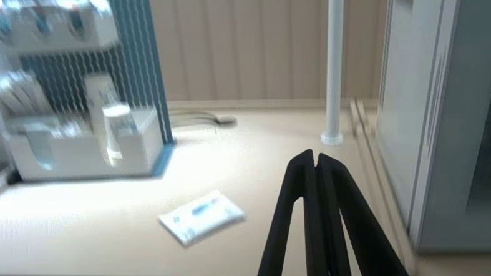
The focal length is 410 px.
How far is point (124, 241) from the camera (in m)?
0.677
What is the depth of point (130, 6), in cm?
82.1
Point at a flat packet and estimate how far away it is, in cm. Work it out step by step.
Location: (202, 216)
Edges: (170, 232), (233, 202)
Size in the image = sqrt((233 - 170)^2 + (232 - 202)^2) = 70 px
Real size: about 12.6 cm
Distance = focal length * real size / size in the image = 410 * 12.6 / 70 = 73.8 cm
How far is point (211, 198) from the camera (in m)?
0.773
